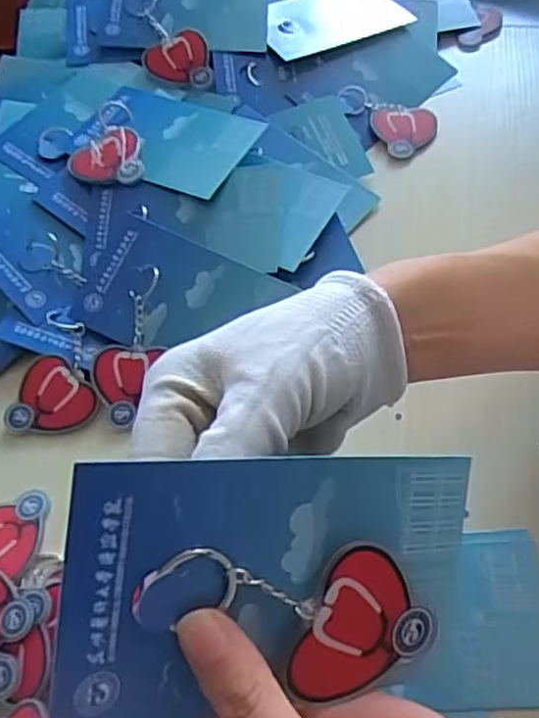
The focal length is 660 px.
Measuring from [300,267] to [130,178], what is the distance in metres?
0.139

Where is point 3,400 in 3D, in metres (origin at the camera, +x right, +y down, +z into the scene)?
(-0.162, 0.025, 0.429)

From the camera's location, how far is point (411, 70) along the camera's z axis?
21.89 inches

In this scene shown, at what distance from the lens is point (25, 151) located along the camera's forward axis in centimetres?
51.1

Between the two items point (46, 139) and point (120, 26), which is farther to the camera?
point (120, 26)

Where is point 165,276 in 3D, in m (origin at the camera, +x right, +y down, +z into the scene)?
(-0.064, -0.053, 0.434)

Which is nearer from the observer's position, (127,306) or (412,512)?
(412,512)

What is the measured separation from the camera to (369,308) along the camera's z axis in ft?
0.804

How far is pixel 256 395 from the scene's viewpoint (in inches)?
8.39

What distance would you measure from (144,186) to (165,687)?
35.4cm

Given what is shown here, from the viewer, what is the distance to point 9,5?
64.0 centimetres

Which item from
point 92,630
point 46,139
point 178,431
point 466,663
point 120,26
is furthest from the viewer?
point 120,26

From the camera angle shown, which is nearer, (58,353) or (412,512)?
(412,512)

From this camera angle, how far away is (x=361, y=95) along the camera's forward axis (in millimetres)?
538

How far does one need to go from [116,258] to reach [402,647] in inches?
12.38

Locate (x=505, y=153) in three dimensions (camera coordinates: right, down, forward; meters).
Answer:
(0.200, -0.173, 0.542)

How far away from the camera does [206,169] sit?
46.4 cm

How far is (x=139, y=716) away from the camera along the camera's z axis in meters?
0.187

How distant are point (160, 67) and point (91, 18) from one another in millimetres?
86

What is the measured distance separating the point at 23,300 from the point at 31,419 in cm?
8.5

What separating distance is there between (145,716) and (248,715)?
3.1 cm

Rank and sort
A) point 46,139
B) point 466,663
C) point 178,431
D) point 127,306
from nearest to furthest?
point 178,431 → point 466,663 → point 127,306 → point 46,139

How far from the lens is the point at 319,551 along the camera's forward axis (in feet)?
0.680
